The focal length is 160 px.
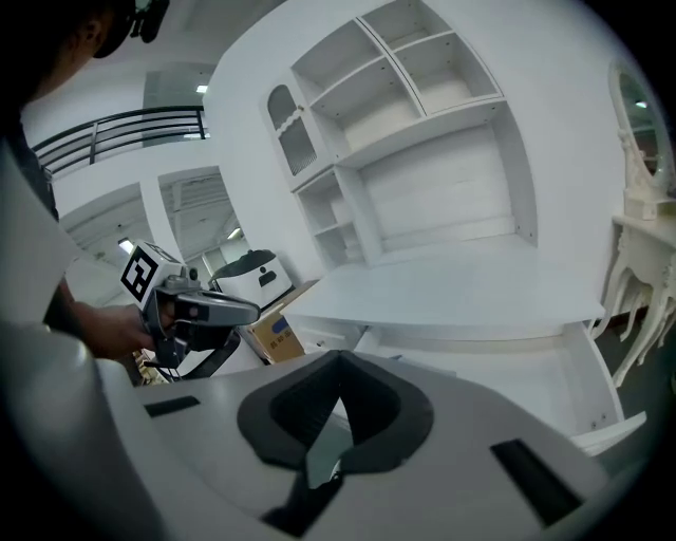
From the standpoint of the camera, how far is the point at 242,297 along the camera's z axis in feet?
3.481

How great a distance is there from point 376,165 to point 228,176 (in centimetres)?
179.6

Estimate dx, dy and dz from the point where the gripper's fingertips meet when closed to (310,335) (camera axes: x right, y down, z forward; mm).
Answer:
(-117, 214, 527)

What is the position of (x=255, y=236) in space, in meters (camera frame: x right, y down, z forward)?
(-0.967, -0.404, 1.675)

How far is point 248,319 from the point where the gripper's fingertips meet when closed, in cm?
13.7

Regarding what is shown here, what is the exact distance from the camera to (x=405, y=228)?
0.814m

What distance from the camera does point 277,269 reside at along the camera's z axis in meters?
1.308

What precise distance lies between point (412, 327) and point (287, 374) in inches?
13.32

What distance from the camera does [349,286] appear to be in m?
0.663

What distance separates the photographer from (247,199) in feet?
4.830

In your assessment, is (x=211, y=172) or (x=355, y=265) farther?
(x=211, y=172)

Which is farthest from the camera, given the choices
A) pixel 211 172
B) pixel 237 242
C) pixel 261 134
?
pixel 237 242

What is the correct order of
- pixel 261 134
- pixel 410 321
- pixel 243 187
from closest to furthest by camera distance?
pixel 410 321
pixel 261 134
pixel 243 187

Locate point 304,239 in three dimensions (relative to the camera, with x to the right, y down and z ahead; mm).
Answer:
(-285, -261, 1263)

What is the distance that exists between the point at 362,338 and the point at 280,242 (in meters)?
1.297

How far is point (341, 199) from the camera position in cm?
93.3

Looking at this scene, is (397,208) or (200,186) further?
(200,186)

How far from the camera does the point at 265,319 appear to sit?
2.847ft

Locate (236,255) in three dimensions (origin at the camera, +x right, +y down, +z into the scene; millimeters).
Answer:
(-4148, -654, 5712)

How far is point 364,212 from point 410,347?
0.635 meters

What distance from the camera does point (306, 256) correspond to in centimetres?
133.5

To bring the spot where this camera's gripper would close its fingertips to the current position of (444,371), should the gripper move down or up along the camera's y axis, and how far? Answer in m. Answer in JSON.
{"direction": "down", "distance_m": 0.189}

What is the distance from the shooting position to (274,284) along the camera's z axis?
1.243m

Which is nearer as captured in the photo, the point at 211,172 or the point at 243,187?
the point at 243,187

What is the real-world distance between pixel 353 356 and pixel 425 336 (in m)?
0.425

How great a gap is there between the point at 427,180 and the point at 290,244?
114.8cm

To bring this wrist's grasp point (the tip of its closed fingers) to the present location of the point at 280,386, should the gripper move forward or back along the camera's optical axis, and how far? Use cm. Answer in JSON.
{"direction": "back", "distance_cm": 4.7}
